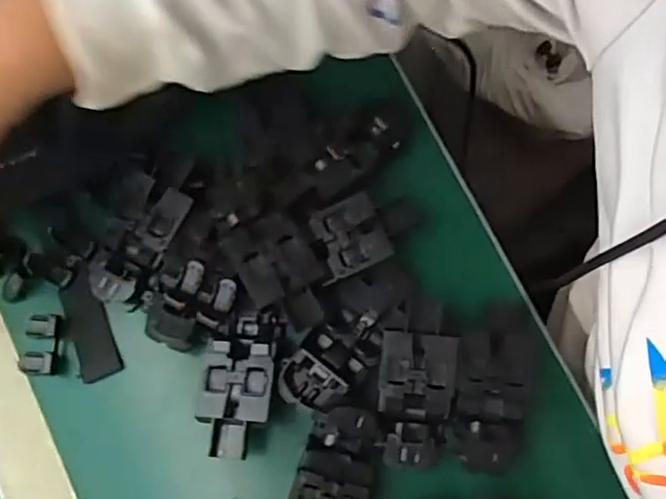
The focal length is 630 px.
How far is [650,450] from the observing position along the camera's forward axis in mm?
286

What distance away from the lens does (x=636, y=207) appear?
0.262 m

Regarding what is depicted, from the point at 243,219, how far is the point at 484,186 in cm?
76.7

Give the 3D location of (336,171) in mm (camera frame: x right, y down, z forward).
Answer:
(3, -44, 390)

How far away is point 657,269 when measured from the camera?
25.7 centimetres

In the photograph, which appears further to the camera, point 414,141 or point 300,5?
point 414,141

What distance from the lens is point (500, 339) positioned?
35.8 cm

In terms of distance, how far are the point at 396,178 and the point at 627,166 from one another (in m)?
0.171

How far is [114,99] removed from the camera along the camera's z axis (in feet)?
1.063

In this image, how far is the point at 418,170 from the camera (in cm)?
41.5

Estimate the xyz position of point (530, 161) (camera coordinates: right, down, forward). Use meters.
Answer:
(0.330, -0.139, 1.048)

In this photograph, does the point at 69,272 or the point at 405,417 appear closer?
the point at 405,417

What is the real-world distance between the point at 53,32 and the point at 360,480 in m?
0.265

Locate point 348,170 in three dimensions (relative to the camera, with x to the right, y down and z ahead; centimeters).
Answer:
(1.1, -4.5, 39.1)

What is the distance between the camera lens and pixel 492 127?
100.3 centimetres

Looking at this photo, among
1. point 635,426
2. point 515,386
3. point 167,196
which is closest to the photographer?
point 635,426

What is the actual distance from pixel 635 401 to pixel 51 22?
307 mm

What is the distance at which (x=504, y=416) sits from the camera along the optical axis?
350 mm

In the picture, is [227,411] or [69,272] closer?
[227,411]

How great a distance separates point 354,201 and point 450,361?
0.112 meters

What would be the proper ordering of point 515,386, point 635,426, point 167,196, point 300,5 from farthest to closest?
point 167,196
point 515,386
point 300,5
point 635,426

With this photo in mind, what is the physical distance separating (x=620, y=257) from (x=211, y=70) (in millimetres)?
216

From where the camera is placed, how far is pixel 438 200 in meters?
0.412
